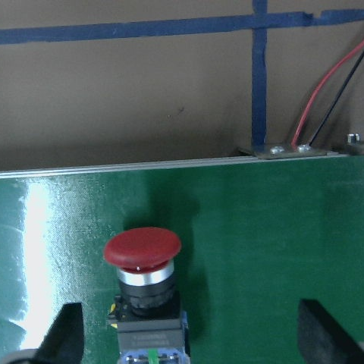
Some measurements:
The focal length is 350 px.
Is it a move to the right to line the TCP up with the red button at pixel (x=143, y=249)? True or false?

False.

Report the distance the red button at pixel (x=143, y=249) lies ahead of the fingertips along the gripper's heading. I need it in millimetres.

16 millimetres.

